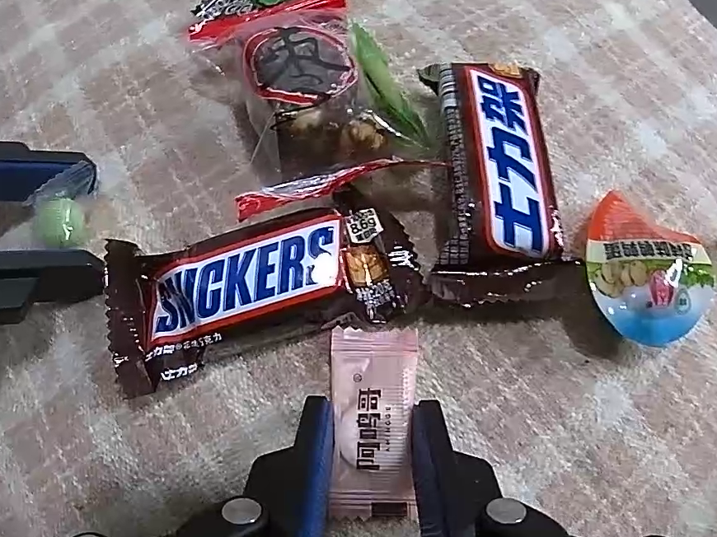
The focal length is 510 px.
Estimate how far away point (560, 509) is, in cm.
11.6
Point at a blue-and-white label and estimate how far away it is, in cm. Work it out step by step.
Pixel: (246, 280)
Edge pixels: (235, 245), (256, 314)
Size in pixels = √((256 − 235)² + (314 − 245)²) = 72 px
True size ≈ 1.7 cm
Depth = focal length × true size ÷ size in pixels = 510 × 1.7 ÷ 72 = 12.0 cm
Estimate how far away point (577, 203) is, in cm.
14.1
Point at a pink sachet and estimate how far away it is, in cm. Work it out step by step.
Pixel: (373, 365)
Edge pixels: (372, 516), (374, 332)
Size in pixels = √((374 − 372)² + (516 − 332)²) = 184 px
True size ≈ 4.6 cm
Depth = focal length × true size ÷ size in pixels = 510 × 4.6 ÷ 184 = 12.8 cm
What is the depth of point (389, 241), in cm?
12.8
